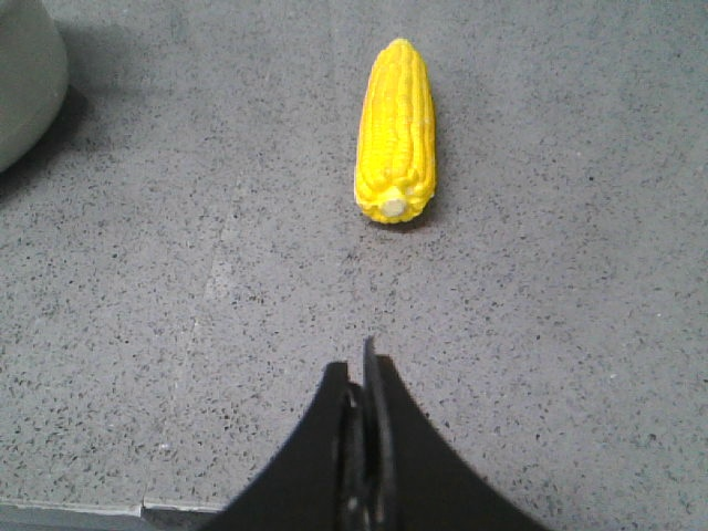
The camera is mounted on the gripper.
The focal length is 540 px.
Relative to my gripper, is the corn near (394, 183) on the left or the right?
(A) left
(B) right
B
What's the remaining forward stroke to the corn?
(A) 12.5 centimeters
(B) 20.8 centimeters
B
